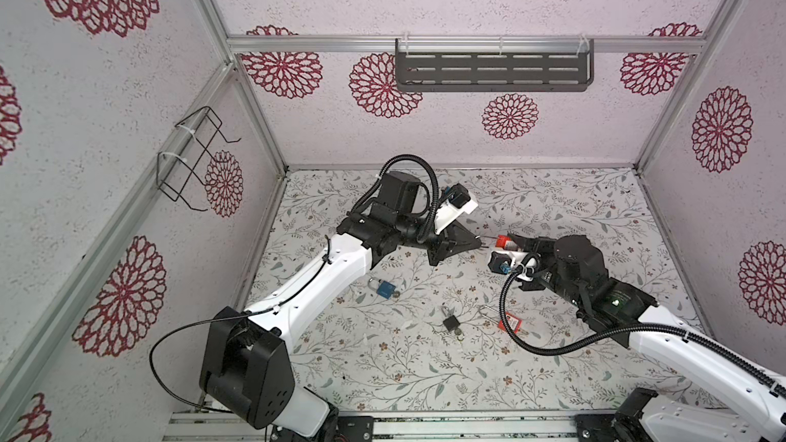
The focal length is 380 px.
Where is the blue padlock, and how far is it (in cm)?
(386, 289), 95.7 cm
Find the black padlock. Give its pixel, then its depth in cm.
(451, 322), 90.7 cm
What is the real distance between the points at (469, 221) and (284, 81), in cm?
64.2
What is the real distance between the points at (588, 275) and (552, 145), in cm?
74.6
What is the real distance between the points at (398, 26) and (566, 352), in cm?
79.5
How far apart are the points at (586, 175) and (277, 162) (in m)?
0.995
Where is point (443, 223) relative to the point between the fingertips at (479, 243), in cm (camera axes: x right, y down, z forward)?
-7.0, -4.2, -6.7
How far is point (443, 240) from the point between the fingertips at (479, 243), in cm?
10.9
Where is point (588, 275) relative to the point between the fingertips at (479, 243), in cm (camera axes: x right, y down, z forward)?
14.6, 2.8, -17.7
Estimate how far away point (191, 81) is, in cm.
83.5
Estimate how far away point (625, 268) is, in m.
1.012
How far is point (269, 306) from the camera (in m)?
0.459
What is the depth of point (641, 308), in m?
0.548
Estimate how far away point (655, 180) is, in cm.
124.2
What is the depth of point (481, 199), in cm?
116.0
